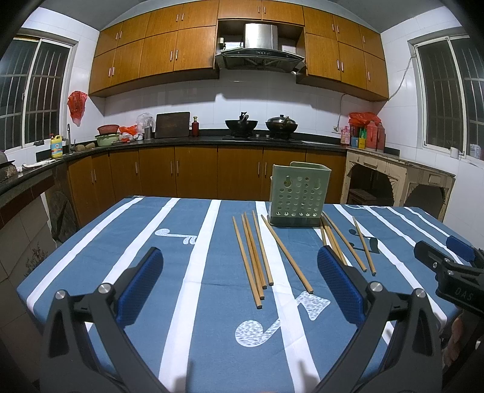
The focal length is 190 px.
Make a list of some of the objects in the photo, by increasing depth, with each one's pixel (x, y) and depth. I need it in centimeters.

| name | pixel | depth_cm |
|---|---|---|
| wooden chopstick | [257, 300] | 22.0 |
| wooden chopstick | [308, 287] | 23.8 |
| stainless steel range hood | [259, 51] | 131.2 |
| wooden cabinet | [194, 49] | 135.9 |
| wooden cabinet | [271, 157] | 153.3 |
| wooden cabinet | [157, 165] | 154.6 |
| wooden cabinet | [125, 167] | 154.6 |
| wooden cabinet | [196, 168] | 156.2 |
| wooden cabinet | [239, 169] | 156.8 |

